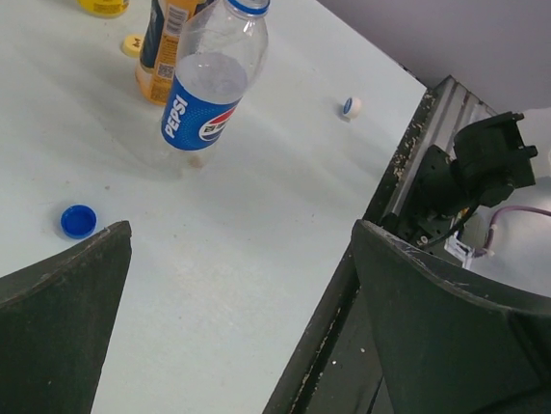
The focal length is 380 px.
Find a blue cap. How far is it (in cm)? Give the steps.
Position in the image: (79, 220)
Opposite edges: (61, 221), (96, 221)
Apparent span = 96 − 61 = 35 px
True span ≈ 3.1 cm
Distance = focal length × true span ÷ apparent span = 380 × 3.1 ÷ 35 = 33.7 cm
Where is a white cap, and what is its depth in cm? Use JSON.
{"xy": [353, 105], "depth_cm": 53.1}
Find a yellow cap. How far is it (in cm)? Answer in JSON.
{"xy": [132, 44], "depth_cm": 46.5}
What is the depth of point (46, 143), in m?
0.38
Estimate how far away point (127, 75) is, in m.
0.45
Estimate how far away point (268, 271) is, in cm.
40.1
